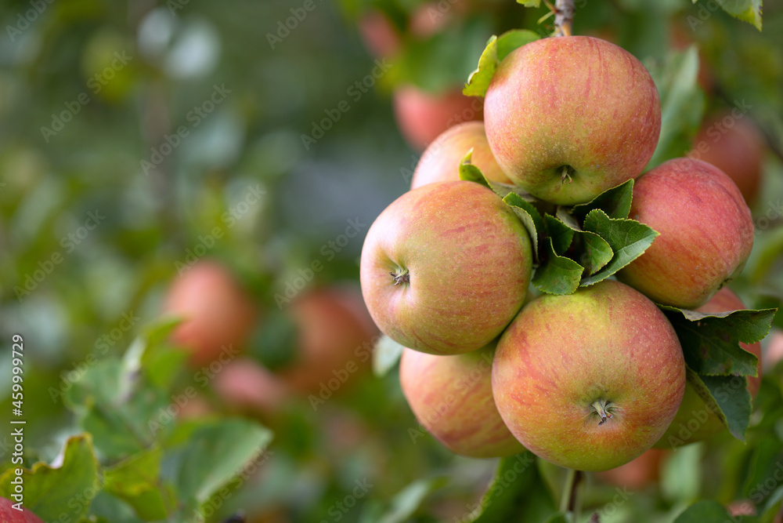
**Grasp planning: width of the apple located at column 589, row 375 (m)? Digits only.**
0.067

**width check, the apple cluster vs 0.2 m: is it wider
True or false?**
False

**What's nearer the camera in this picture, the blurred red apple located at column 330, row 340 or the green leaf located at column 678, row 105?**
green leaf

